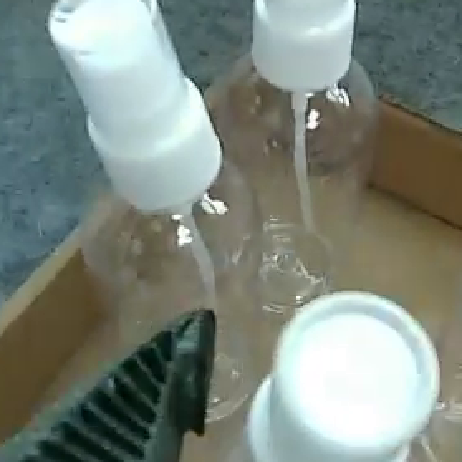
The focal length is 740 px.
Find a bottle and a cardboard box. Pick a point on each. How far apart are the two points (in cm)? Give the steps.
Bottle: pixel (168, 245), depth ≈ 15.3 cm
Cardboard box: pixel (441, 184), depth ≈ 25.7 cm
Gap across the image ≈ 7.8 cm
Depth gap = 25.7 − 15.3 = 10.4 cm
Distance = √(gap across the image² + depth gap²) = √(7.8² + 10.4²) = 13.0 cm
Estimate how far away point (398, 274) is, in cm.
25.7
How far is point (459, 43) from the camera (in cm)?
32.4
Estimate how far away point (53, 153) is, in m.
0.286
